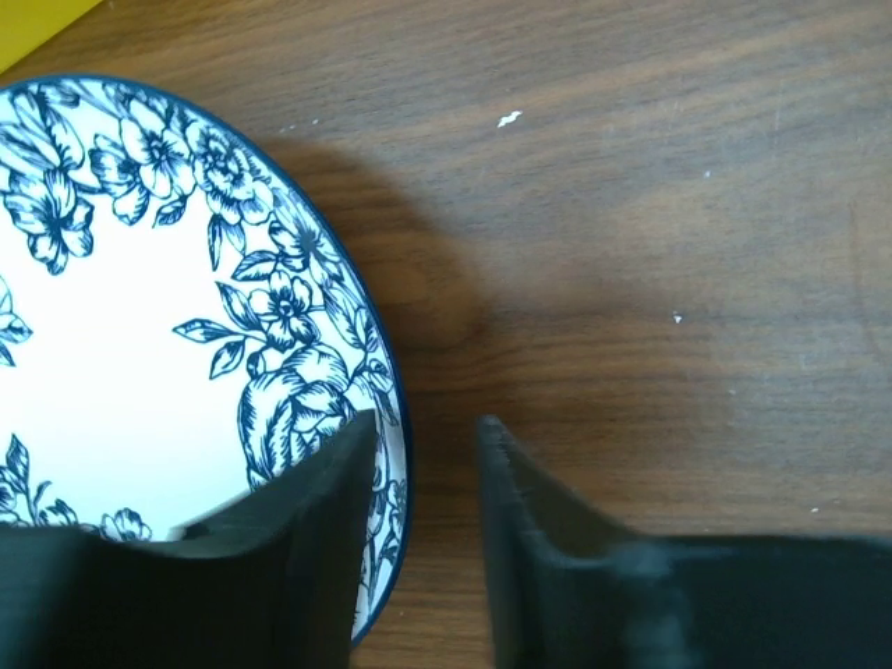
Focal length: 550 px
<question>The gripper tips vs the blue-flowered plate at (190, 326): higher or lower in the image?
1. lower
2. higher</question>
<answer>1. lower</answer>
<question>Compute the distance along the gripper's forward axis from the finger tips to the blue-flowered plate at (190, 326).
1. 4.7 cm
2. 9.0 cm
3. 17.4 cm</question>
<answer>1. 4.7 cm</answer>
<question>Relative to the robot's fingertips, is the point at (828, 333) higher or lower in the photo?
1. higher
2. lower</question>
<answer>1. higher</answer>
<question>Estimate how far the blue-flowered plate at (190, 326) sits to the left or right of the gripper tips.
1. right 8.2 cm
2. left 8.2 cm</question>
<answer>2. left 8.2 cm</answer>
